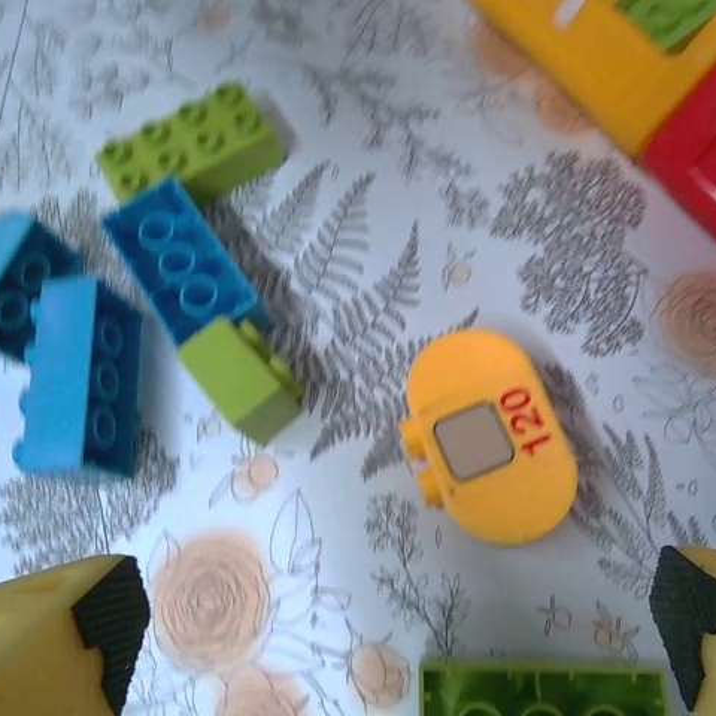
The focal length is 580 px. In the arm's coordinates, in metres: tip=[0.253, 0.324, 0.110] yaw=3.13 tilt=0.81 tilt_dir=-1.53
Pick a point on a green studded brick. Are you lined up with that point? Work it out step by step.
Green studded brick: pixel (455, 689)
Where the gripper would land if it went straight down: (413, 583)
Error right in the image ≈ 0.010 m
Error up in the image ≈ -0.027 m
Image right, in the arm's axes = (cos(yaw), sin(yaw)) = (cos(3.13), sin(3.13)) = (-1.000, 0.012)
Image up, in the arm's axes = (-sin(yaw), cos(yaw)) = (-0.012, -1.000)
Move = error right × image right + error up × image up = 0.010 × (-1.000, 0.012) + (-0.027) × (-0.012, -1.000) = (-0.010, 0.027) m
Goal = tip + move = (0.253, 0.324) + (-0.010, 0.027) = (0.243, 0.351) m
Distance to move = √((-0.010)² + 0.027²) = 0.029 m
Lined up (within 0.02 m)? 0.029 ≥ 0.02, so no
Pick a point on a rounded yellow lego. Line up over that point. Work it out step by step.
Rounded yellow lego: pixel (485, 428)
Where the gripper would land if it went straight down: (413, 583)
Error right in the image ≈ 0.022 m
Error up in the image ≈ 0.040 m
Image right, in the arm's axes = (cos(yaw), sin(yaw)) = (cos(3.13), sin(3.13)) = (-1.000, 0.012)
Image up, in the arm's axes = (-sin(yaw), cos(yaw)) = (-0.012, -1.000)
Move = error right × image right + error up × image up = 0.022 × (-1.000, 0.012) + 0.040 × (-0.012, -1.000) = (-0.022, -0.040) m
Goal = tip + move = (0.253, 0.324) + (-0.022, -0.040) = (0.231, 0.284) m
Distance to move = √((-0.022)² + (-0.040)²) = 0.046 m
Lined up to begin with (within 0.02 m)? 0.046 ≥ 0.02, so no
